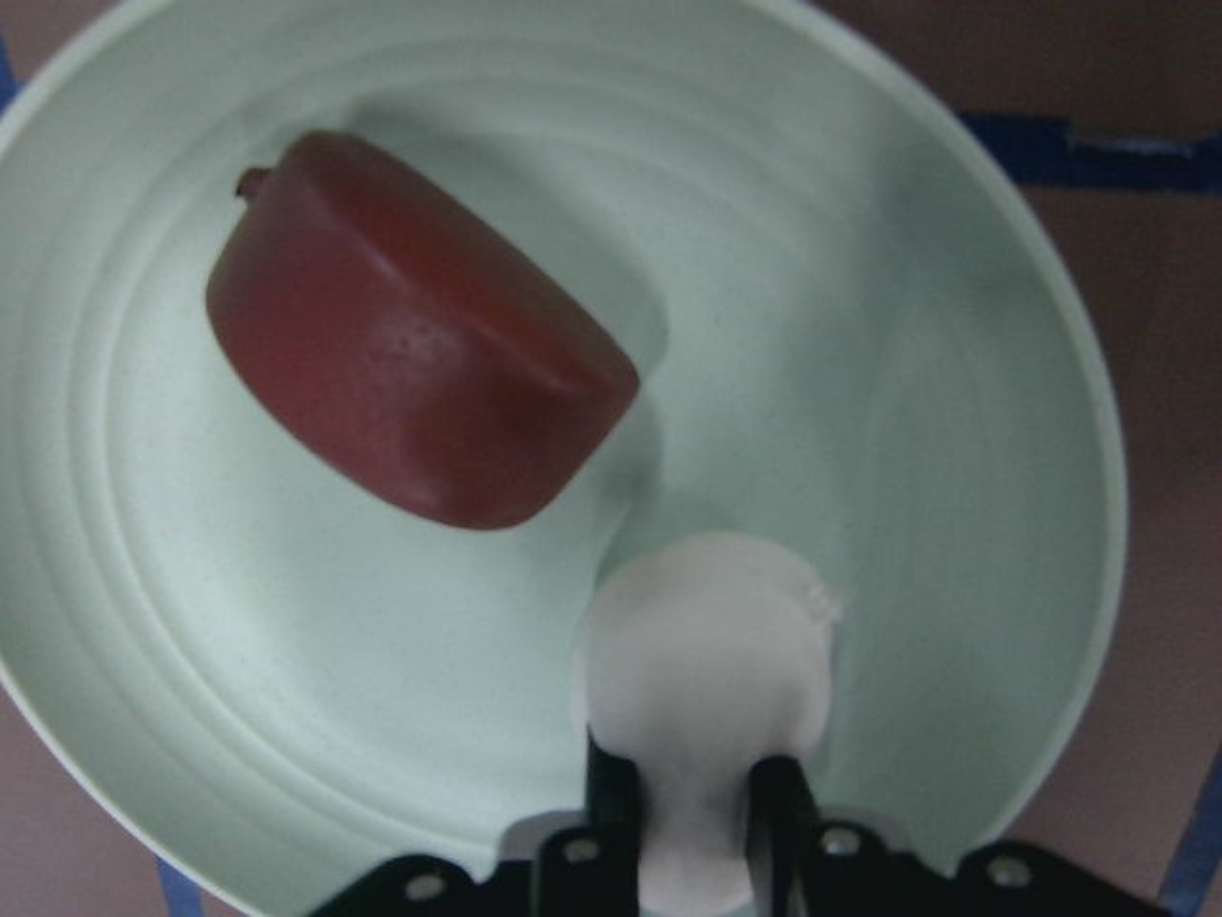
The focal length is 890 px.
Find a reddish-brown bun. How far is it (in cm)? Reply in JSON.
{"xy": [413, 365], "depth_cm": 11.6}
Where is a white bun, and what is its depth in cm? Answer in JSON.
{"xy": [705, 669], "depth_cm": 13.9}
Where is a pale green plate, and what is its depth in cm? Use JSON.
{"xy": [955, 381], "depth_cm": 13.9}
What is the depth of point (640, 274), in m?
0.145
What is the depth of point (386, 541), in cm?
17.2
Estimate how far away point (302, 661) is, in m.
0.185
